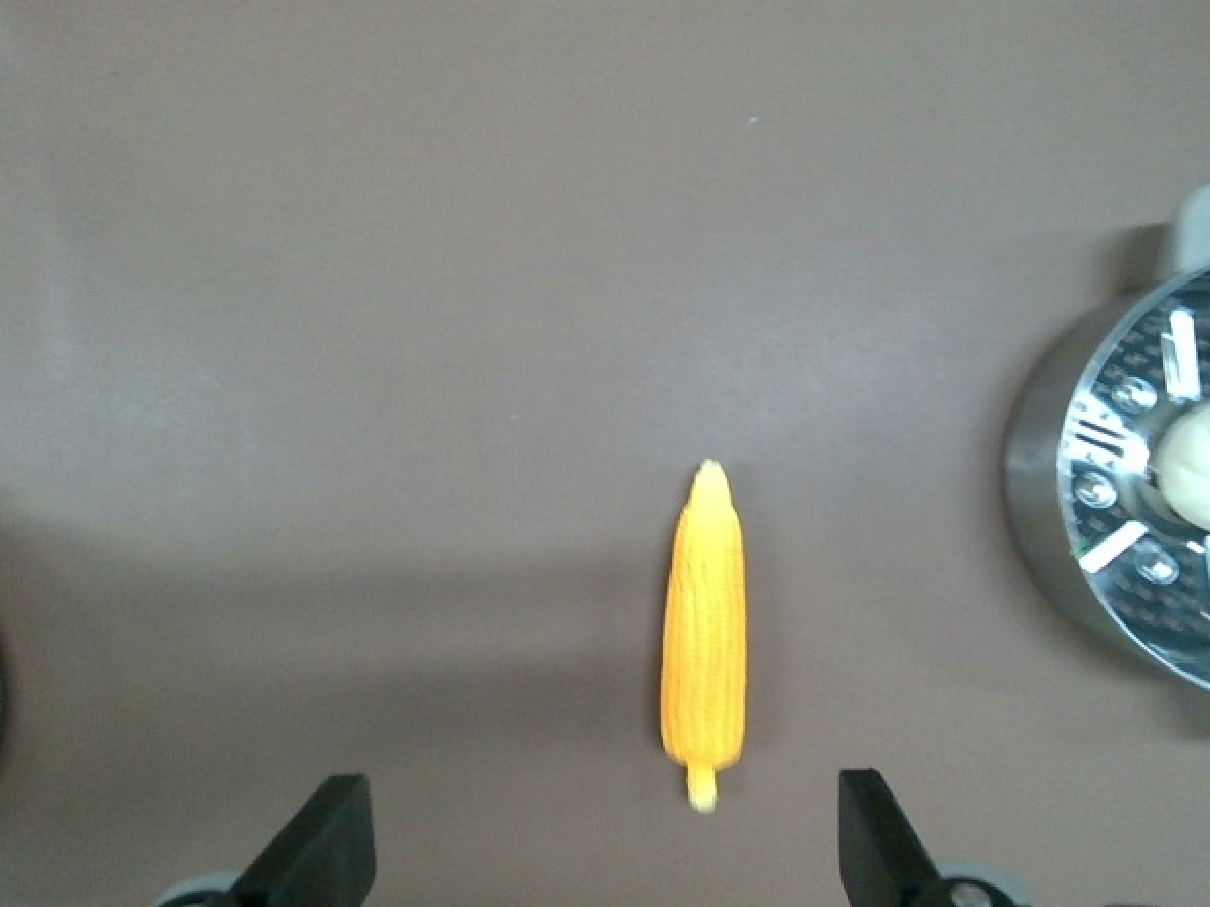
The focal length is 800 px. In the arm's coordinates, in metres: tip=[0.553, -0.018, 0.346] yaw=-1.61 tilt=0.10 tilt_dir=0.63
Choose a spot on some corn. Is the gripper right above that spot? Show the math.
Corn: pixel (703, 684)
Going straight down, the gripper lands at: (669, 576)
Error right in the picture ~ 0.019 m
Error up in the picture ~ -0.061 m
Picture right, in the arm's axes = (cos(yaw), sin(yaw)) = (cos(-1.61), sin(-1.61)) = (-0.039, -0.999)
Picture up, in the arm's axes = (-sin(yaw), cos(yaw)) = (0.999, -0.039)
Move = error right * picture right + error up * picture up = 0.019 * (-0.039, -0.999) + (-0.061) * (0.999, -0.039) = (-0.062, -0.017) m
Goal = tip + move = (0.553, -0.018) + (-0.062, -0.017) = (0.491, -0.035) m
Distance to move = sqrt((-0.062)**2 + (-0.017)**2) = 0.064 m
Lined up (within 0.02 m)? 0.064 >= 0.02, so no
